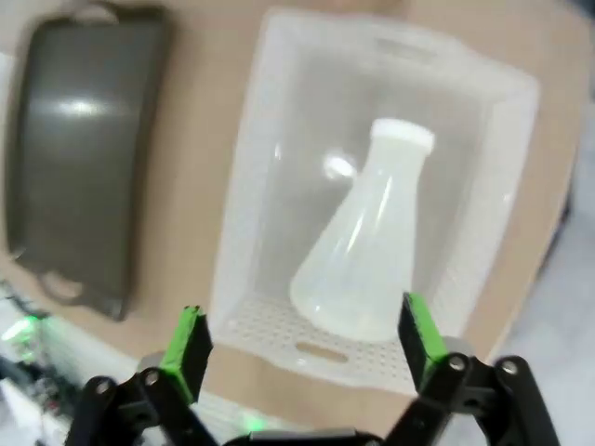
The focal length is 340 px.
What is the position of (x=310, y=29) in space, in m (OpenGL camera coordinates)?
(0.006, 0.154, -0.227)

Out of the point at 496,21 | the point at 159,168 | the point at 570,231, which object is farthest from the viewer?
the point at 570,231

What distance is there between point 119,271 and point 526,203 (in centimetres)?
49.8

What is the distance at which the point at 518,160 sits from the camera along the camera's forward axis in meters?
0.223

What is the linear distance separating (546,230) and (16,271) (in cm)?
80.9

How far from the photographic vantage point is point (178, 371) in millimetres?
93

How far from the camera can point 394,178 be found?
0.267 m

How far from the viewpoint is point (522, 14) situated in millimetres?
246

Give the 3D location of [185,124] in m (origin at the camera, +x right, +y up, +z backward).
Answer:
(-0.129, 0.117, -0.346)

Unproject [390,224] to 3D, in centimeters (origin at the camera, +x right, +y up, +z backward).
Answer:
(7.2, 0.4, -26.9)

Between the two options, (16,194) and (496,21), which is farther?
(16,194)

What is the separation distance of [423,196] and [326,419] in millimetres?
308

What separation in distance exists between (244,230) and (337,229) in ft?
0.290

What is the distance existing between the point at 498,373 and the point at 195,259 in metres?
0.350

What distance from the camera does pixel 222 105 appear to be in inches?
13.14

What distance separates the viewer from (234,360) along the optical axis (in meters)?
0.401

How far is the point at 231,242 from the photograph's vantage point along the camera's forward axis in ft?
0.949

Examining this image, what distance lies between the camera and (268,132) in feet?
0.946

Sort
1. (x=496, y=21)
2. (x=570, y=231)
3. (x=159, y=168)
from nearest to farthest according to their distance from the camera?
(x=496, y=21) → (x=159, y=168) → (x=570, y=231)

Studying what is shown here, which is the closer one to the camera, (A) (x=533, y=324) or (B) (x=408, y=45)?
(B) (x=408, y=45)

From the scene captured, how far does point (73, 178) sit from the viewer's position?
390mm

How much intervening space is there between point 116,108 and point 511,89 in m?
0.442

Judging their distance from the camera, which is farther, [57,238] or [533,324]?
[533,324]
